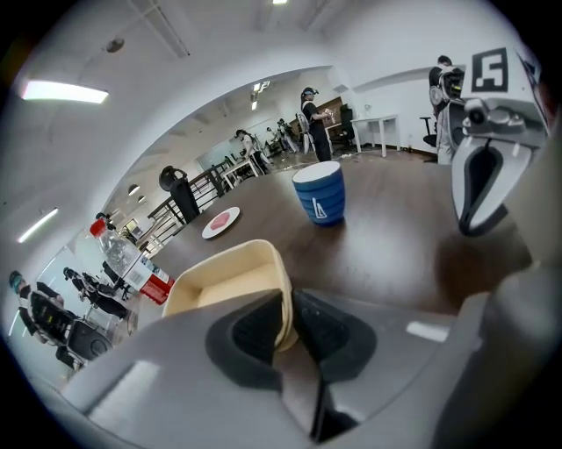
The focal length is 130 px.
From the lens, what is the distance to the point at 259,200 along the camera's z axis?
46.1 centimetres

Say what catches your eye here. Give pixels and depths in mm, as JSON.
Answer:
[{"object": "container", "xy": [219, 275], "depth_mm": 165}]

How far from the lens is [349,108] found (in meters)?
2.36

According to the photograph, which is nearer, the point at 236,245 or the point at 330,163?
the point at 330,163

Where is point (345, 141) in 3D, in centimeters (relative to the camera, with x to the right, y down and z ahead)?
(173.9, -232.5, 314.7)

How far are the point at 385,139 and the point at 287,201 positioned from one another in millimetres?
3282

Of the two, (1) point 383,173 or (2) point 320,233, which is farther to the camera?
(1) point 383,173

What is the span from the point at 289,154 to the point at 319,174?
525.4 centimetres

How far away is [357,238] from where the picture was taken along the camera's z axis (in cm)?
18.7

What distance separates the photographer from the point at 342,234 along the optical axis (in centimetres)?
20.6

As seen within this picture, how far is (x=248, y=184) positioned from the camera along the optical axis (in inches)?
29.05

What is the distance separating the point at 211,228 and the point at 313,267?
393 millimetres

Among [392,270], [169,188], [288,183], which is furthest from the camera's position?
[169,188]

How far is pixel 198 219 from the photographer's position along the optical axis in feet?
2.08

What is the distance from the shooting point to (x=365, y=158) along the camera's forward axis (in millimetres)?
2274

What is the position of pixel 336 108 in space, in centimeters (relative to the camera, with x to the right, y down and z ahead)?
(140.5, -306.7, 267.2)

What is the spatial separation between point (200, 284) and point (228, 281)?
56 millimetres

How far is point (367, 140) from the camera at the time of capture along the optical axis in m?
2.61
